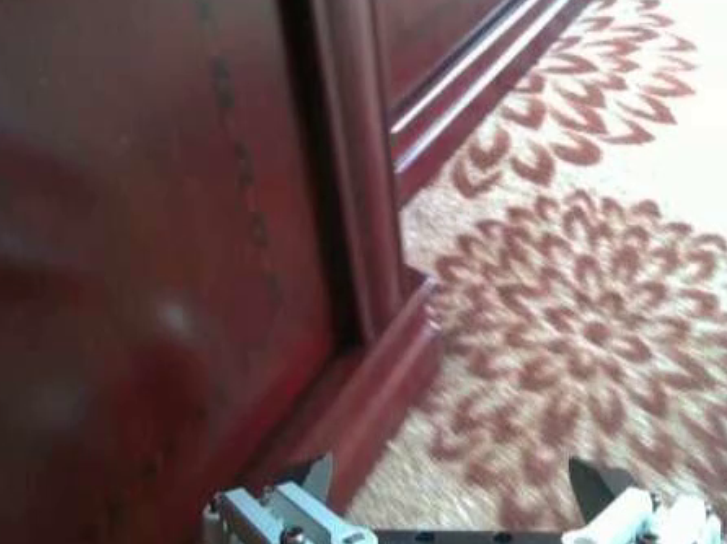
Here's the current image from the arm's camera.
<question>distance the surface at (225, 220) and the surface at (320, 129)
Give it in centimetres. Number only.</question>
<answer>6.2</answer>
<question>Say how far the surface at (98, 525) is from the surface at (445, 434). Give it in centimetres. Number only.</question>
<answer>21.9</answer>
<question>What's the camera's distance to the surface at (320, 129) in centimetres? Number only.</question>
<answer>28.3</answer>
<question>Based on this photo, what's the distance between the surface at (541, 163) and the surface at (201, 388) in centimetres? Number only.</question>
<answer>41.5</answer>
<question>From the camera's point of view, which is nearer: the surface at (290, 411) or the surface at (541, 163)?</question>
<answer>surface at (290, 411)</answer>
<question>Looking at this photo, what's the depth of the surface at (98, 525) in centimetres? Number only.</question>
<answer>24.0</answer>
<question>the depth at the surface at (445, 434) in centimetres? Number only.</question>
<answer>37.4</answer>
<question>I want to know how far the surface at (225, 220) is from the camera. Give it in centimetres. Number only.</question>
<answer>25.6</answer>
